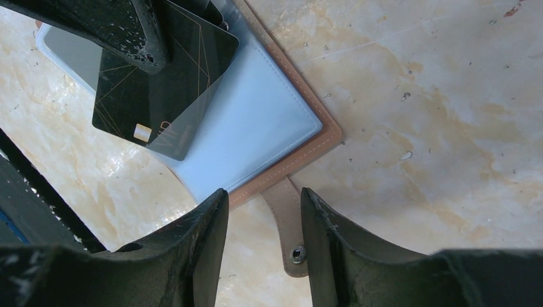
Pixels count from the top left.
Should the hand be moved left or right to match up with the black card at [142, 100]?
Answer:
Left.
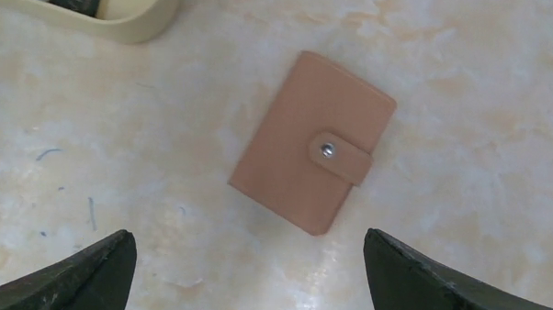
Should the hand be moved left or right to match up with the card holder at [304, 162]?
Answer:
Right.
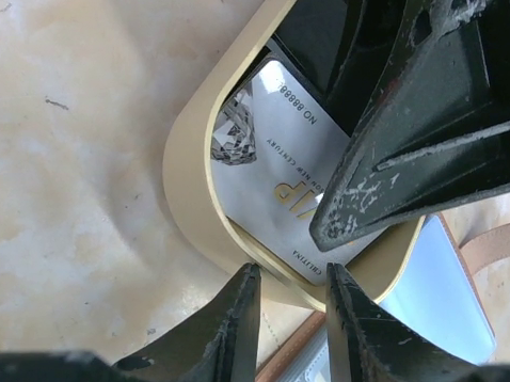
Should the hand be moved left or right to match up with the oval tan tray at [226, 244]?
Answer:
Left.
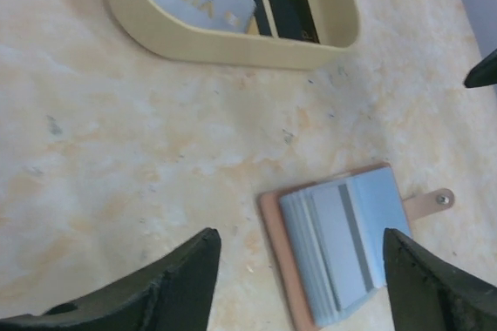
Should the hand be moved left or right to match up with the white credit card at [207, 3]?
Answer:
Left.
